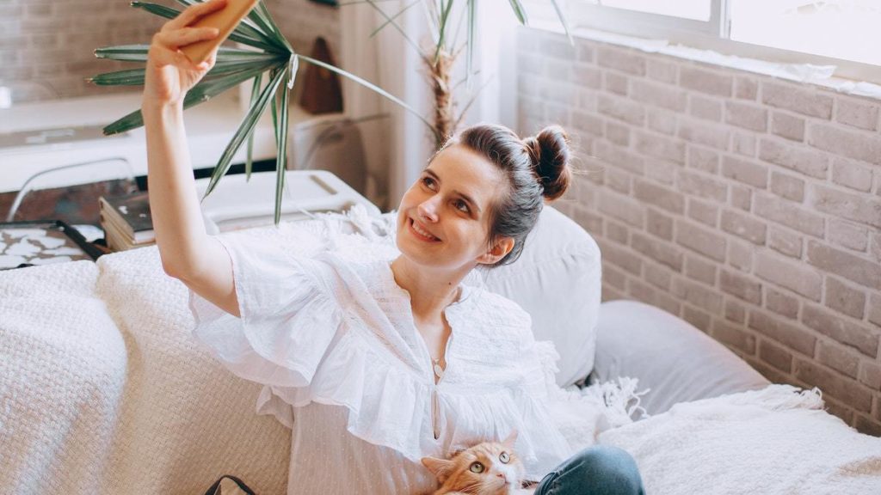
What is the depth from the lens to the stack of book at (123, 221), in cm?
225.6
